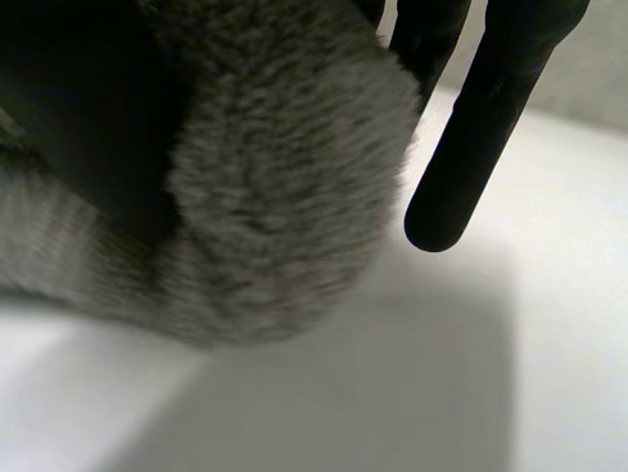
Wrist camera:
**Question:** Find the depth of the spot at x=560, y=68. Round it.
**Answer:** about 55 centimeters

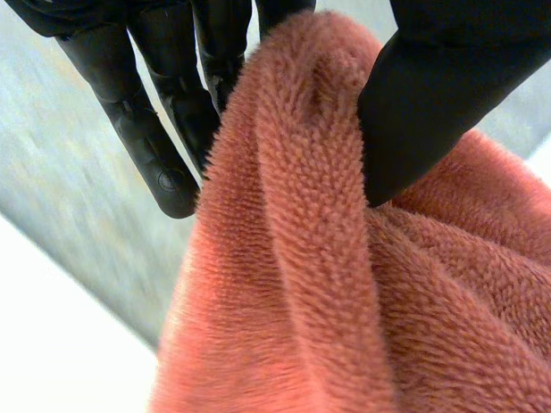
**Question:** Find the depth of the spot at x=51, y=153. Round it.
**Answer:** about 50 centimeters

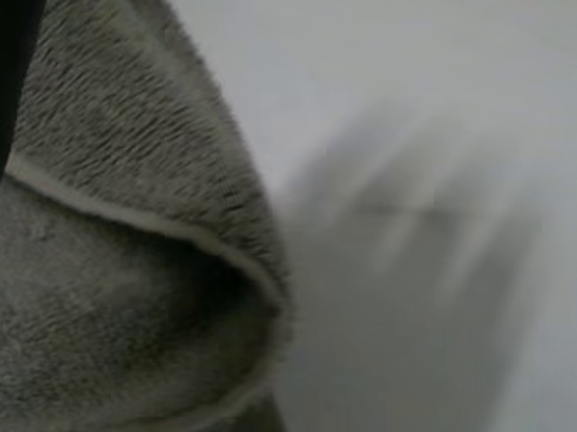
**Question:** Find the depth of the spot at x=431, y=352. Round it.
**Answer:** about 20 centimeters

